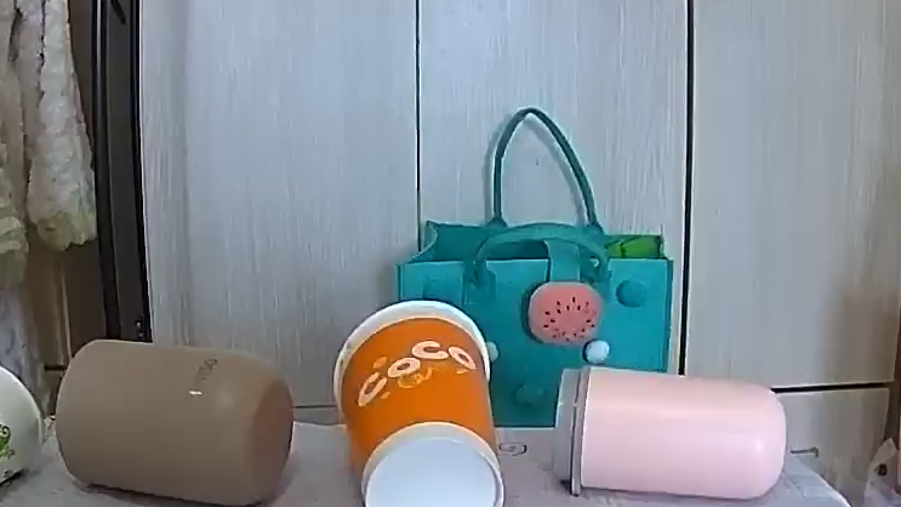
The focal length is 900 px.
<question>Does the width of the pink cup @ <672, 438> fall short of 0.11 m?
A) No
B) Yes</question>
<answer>B</answer>
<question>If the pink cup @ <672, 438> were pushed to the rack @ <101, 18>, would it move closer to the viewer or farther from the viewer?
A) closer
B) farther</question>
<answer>B</answer>
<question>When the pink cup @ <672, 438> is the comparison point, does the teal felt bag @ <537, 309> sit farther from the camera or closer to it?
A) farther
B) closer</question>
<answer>A</answer>
